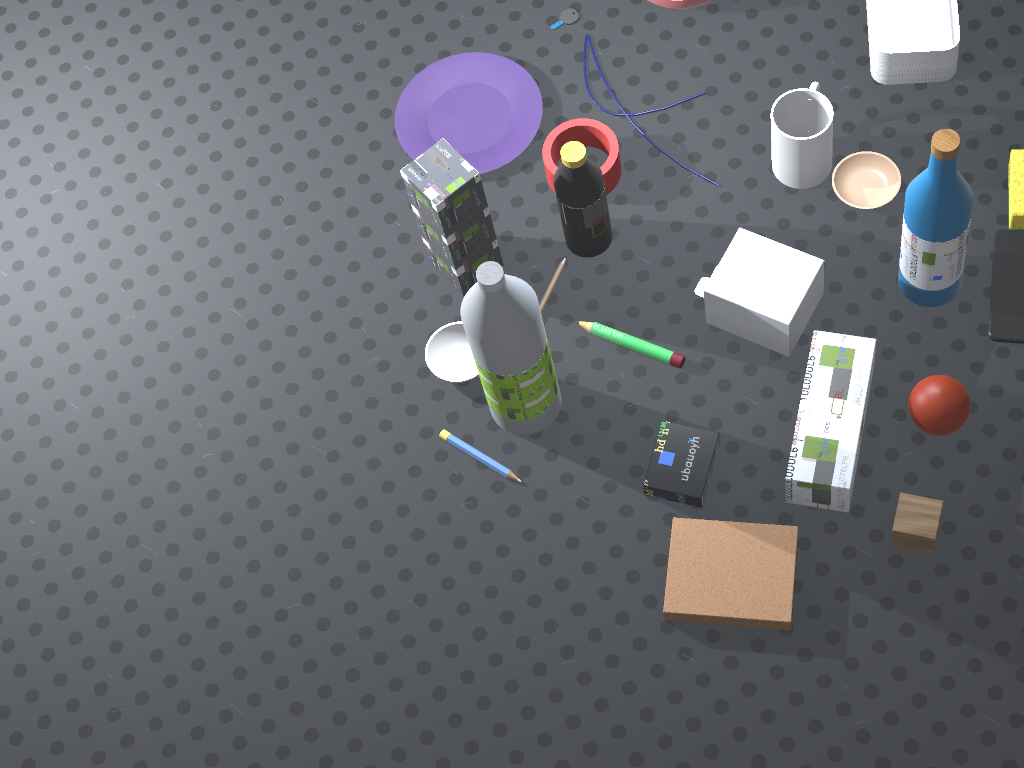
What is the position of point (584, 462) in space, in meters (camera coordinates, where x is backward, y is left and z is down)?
(-2.321, -0.087, 0.094)

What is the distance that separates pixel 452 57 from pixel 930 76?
62.8 centimetres

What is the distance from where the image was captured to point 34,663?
229.5 centimetres

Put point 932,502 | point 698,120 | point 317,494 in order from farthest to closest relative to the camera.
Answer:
point 698,120
point 317,494
point 932,502

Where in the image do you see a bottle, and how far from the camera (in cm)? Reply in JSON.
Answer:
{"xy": [582, 202], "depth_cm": 233.8}

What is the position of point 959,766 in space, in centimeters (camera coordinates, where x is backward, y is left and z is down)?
(-209.7, -48.3, 41.3)

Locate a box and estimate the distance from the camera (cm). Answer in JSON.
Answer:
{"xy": [731, 573], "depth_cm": 220.4}

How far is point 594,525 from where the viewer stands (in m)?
2.282

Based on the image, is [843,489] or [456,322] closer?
[843,489]

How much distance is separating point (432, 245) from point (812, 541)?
591mm

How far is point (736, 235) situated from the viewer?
2343 millimetres

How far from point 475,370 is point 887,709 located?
0.644m

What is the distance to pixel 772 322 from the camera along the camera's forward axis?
7.526 ft

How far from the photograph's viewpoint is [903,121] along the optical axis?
248.2 cm

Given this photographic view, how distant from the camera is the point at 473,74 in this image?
259.5 centimetres

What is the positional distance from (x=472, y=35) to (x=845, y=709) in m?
1.054

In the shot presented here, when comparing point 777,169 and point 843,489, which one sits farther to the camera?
point 777,169

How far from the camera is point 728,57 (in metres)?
2.563

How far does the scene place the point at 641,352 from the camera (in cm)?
236.8
